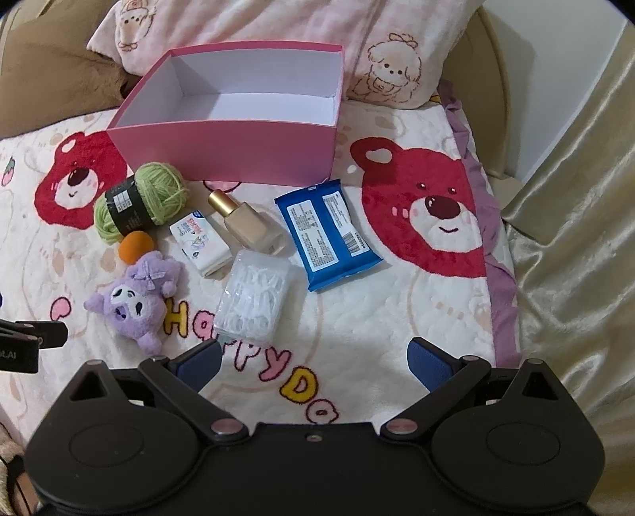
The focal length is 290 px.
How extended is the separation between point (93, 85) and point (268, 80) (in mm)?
345

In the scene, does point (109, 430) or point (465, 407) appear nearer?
point (109, 430)

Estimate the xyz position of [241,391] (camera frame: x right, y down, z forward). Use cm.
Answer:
(-6.0, 10.1, 22.7)

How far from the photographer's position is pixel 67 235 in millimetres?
289

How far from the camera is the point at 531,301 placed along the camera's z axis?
0.51 metres

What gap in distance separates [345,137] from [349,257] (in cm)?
19.9

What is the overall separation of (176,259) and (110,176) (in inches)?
8.33

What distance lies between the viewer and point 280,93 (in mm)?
402

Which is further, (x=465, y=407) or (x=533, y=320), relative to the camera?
(x=533, y=320)

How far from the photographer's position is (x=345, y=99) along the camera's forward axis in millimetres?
410

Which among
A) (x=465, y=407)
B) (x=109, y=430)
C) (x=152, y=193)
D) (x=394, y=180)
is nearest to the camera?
(x=109, y=430)

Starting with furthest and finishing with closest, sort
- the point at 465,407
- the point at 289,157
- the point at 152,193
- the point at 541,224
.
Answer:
the point at 541,224, the point at 289,157, the point at 152,193, the point at 465,407

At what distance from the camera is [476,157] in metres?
0.38

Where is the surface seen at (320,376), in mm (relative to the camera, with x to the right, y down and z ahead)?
(6, 90, 238)

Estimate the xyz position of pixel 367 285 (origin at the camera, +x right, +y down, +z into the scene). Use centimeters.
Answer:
(5.3, 1.5, 28.4)

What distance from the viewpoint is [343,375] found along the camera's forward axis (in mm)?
239

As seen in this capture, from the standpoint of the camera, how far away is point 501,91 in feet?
1.48

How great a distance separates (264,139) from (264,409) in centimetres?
24.9

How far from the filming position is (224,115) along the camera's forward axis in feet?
1.24

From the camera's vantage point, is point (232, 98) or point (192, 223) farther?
point (232, 98)

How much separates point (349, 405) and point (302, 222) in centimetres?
17.8

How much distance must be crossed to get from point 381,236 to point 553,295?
0.47 metres

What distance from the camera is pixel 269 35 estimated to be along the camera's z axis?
1.120 ft
